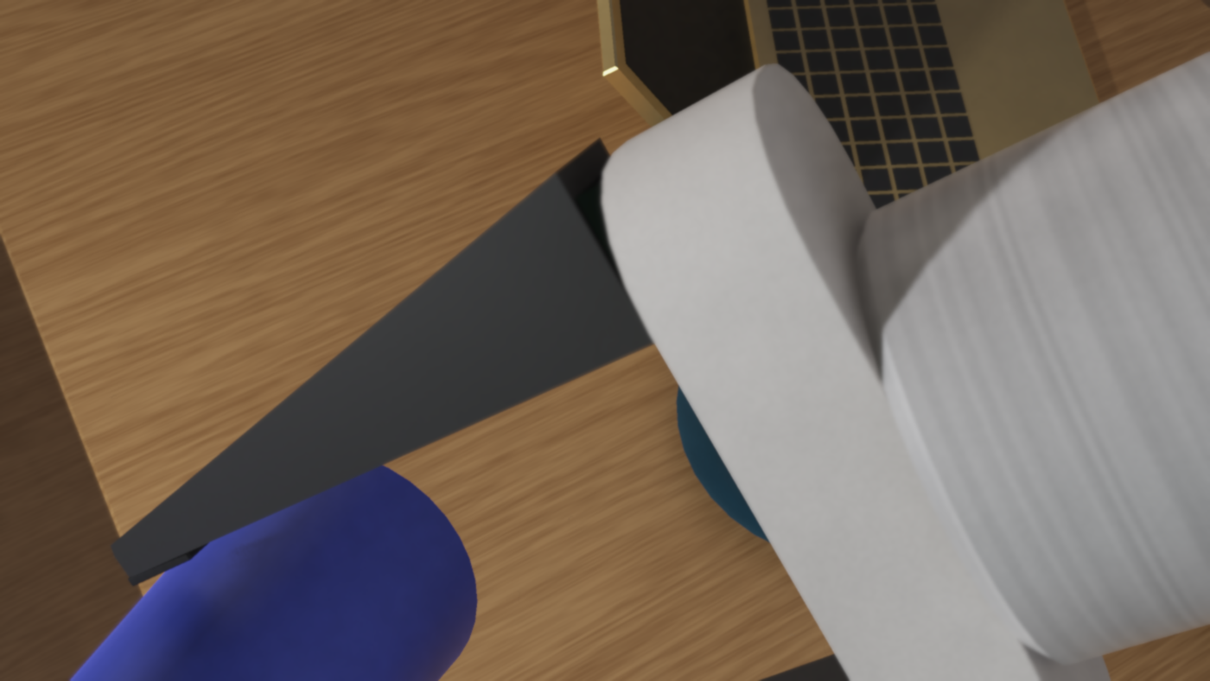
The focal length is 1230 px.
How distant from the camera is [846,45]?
788mm

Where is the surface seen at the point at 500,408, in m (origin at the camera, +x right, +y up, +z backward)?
(-0.016, -0.011, -0.195)

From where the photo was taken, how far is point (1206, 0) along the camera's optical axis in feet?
6.580

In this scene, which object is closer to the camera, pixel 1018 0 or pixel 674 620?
pixel 674 620

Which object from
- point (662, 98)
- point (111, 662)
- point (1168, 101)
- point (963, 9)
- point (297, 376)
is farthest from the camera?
point (963, 9)

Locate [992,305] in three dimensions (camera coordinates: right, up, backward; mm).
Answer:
(48, 4, -151)

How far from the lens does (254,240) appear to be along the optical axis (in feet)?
2.357

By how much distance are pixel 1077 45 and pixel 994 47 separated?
5.4 centimetres

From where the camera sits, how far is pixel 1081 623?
157 mm

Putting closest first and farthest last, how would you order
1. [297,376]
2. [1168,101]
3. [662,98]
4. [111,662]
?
[1168,101] → [111,662] → [662,98] → [297,376]

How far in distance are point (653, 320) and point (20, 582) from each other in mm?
1517

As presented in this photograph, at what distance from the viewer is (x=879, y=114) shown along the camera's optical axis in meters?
0.760

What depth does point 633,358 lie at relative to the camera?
68.3 centimetres

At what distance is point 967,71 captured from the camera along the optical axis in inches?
30.70

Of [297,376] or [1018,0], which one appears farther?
[1018,0]

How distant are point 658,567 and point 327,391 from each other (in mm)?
437

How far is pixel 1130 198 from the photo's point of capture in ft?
0.482

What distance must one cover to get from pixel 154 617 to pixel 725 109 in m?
0.150

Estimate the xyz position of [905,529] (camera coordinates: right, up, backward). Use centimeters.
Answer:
(4.0, -2.5, -16.5)

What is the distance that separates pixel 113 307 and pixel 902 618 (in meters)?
0.615

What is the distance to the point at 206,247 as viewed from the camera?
71.5 cm

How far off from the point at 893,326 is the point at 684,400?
0.494 meters
